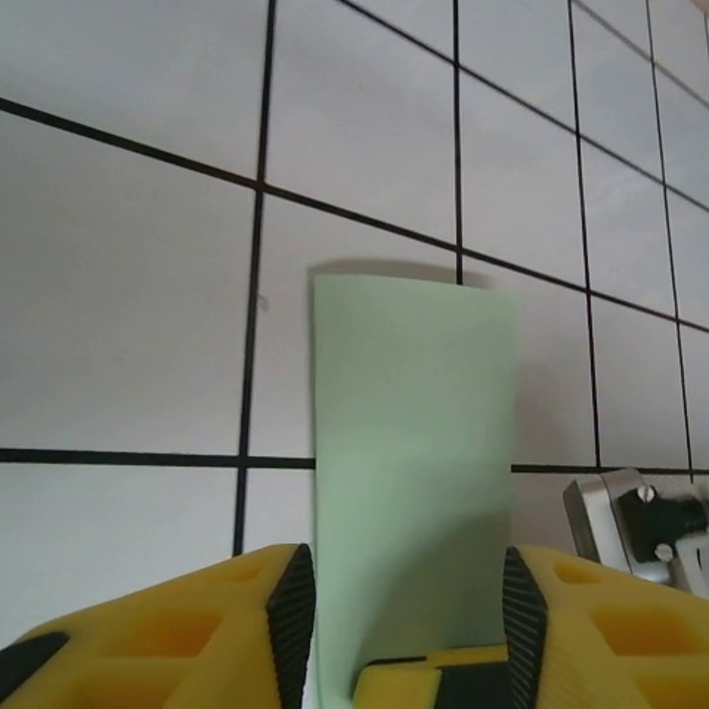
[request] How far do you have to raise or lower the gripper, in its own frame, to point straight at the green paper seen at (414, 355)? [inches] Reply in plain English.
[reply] It's 1.4 inches down.
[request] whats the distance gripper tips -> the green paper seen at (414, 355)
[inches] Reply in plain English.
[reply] It's 6.2 inches.
